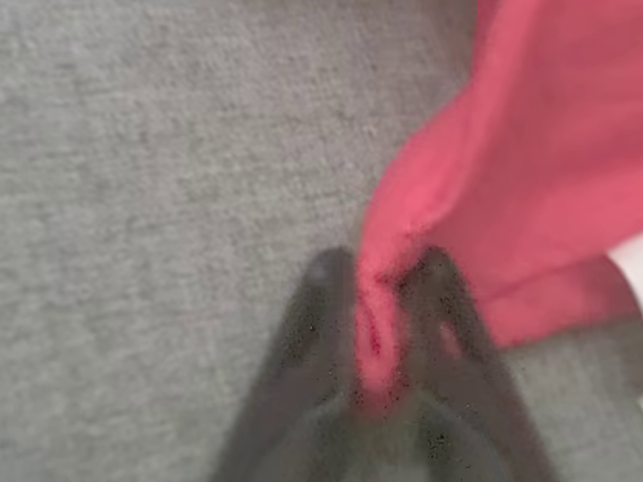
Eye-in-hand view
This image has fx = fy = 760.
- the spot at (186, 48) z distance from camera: 11.2 cm
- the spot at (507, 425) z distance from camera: 7.4 cm
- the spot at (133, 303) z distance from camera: 9.5 cm
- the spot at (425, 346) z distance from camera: 8.5 cm
